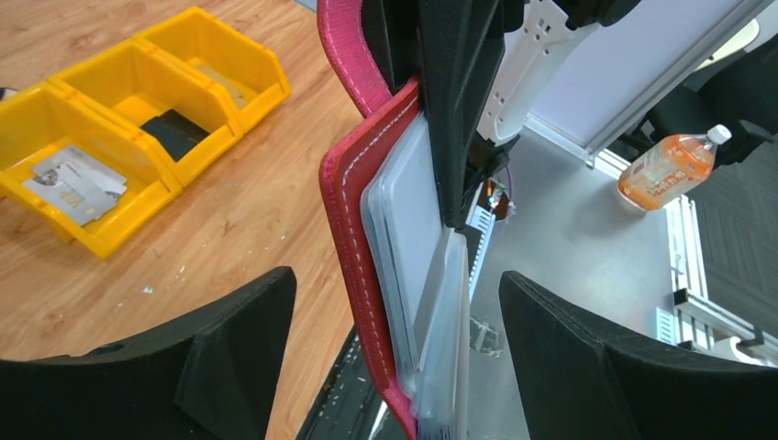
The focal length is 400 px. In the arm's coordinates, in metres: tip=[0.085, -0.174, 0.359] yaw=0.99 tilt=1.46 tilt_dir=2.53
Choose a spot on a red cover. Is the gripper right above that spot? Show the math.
Red cover: at (352, 160)
Going straight down, the gripper lands at: (394, 273)
Error right in the image ~ -0.032 m
Error up in the image ~ -0.017 m, ignoring height (the point only appears above the landing spot because of the viewpoint)
Image right, in the arm's axes = (cos(yaw), sin(yaw)) = (cos(0.99), sin(0.99)) = (0.549, 0.836)
Image up, in the arm's axes = (-sin(yaw), cos(yaw)) = (-0.836, 0.549)
Move = error right * image right + error up * image up = -0.032 * (0.549, 0.836) + (-0.017) * (-0.836, 0.549) = (-0.003, -0.036) m
Target = tip + move = (0.085, -0.174) + (-0.003, -0.036) = (0.082, -0.210) m
Length of the move = sqrt((-0.003)**2 + (-0.036)**2) = 0.036 m
Lined up (within 0.02 m)? 0.036 >= 0.02, so no
